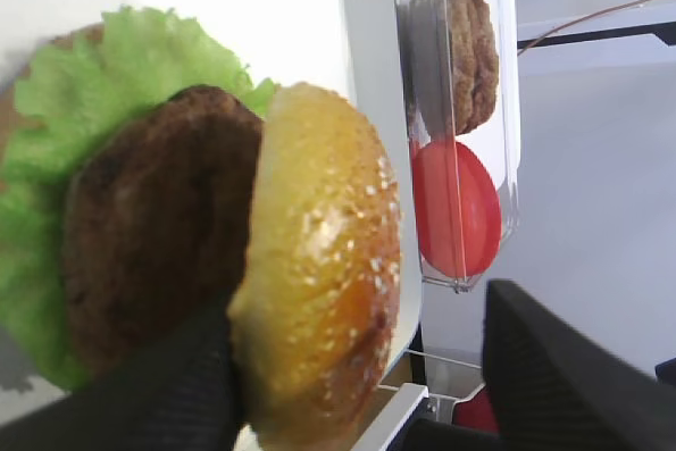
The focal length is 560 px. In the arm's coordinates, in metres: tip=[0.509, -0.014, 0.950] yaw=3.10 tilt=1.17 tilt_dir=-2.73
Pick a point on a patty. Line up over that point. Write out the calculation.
Patty: at (160, 223)
Spot straight below the gripper: (369, 342)
Error right in the image ≈ -0.010 m
Error up in the image ≈ 0.027 m
Image right, in the arm's axes = (cos(yaw), sin(yaw)) = (cos(3.10), sin(3.10)) = (-0.999, 0.042)
Image up, in the arm's axes = (-sin(yaw), cos(yaw)) = (-0.042, -0.999)
Move = error right · image right + error up · image up = -0.010 · (-0.999, 0.042) + 0.027 · (-0.042, -0.999) = (0.009, -0.027) m
Goal = tip + move = (0.509, -0.014) + (0.009, -0.027) = (0.518, -0.041) m
Distance to move = √(0.009² + (-0.027)²) = 0.028 m
Lined up before moving (within 0.02 m)? 0.028 ≥ 0.02, so no
